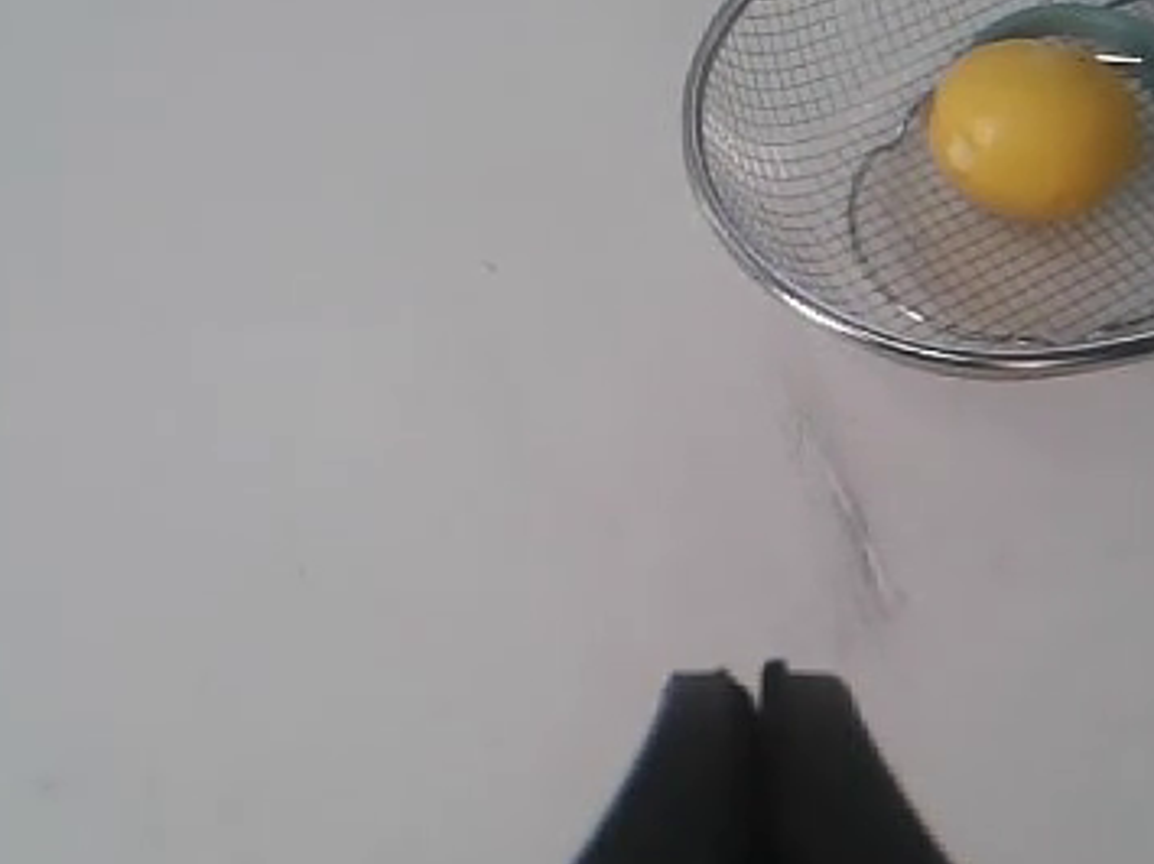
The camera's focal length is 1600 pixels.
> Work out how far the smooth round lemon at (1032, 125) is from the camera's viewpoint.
About 47.9 centimetres from the camera.
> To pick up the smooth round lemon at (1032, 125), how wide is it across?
It's about 6.4 centimetres across.
